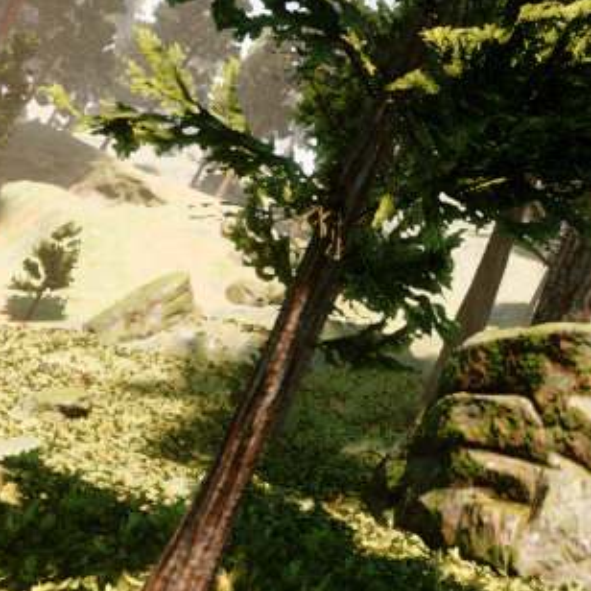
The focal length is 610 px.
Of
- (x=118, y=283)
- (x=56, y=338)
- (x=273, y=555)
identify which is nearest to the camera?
(x=273, y=555)

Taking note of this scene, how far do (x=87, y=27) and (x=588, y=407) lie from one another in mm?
69822

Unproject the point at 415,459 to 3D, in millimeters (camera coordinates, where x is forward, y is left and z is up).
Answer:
(16636, -3216, -4123)

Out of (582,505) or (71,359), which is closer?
(582,505)

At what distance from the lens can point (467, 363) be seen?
15306mm

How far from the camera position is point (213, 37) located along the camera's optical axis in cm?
7273

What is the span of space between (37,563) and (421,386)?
30298 millimetres

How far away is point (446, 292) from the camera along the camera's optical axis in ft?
232

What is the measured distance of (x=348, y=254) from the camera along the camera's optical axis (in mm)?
8874

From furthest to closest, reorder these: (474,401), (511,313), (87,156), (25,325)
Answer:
(87,156) → (511,313) → (25,325) → (474,401)

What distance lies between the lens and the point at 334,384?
35.1 metres

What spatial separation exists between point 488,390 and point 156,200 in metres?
55.6

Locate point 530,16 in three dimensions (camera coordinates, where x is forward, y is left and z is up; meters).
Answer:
(5.33, -2.27, 2.70)

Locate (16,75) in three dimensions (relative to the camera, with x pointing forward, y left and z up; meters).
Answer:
(48.90, 20.86, 17.00)

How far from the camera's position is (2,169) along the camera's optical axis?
233ft

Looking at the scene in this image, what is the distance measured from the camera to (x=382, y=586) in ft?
32.8

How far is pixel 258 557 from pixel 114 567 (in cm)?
225

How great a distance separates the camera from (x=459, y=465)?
14.4 metres

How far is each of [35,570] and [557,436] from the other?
9426mm

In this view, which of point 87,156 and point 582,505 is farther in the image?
point 87,156

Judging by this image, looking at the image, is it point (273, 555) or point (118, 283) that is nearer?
point (273, 555)

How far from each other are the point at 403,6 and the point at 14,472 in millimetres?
14647

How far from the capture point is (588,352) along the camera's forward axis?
42.6 ft
